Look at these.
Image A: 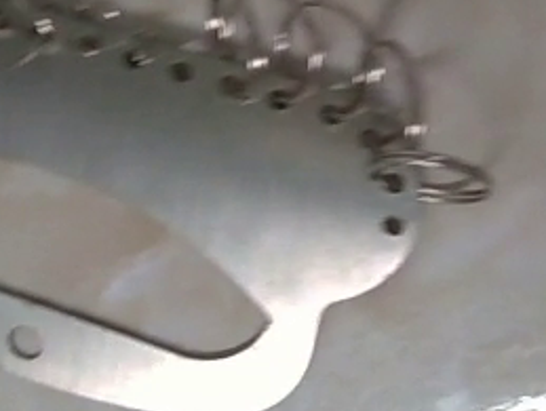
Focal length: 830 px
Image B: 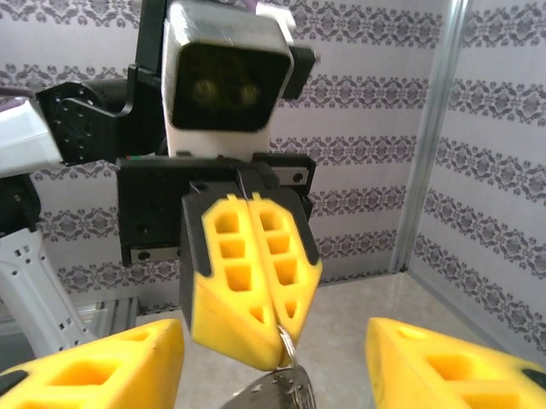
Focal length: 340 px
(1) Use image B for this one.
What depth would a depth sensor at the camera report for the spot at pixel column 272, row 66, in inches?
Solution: 5.0 in
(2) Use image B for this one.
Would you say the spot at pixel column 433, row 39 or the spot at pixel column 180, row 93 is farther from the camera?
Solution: the spot at pixel column 433, row 39
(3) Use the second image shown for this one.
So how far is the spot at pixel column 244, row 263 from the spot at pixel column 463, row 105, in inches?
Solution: 32.1 in
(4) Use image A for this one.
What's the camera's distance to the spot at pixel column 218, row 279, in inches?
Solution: 7.0 in
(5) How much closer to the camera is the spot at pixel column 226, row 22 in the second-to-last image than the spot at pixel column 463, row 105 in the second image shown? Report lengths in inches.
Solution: 23.6 in
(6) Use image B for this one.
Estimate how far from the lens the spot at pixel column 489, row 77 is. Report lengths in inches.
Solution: 27.4 in
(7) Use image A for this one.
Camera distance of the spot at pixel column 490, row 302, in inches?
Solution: 6.4 in
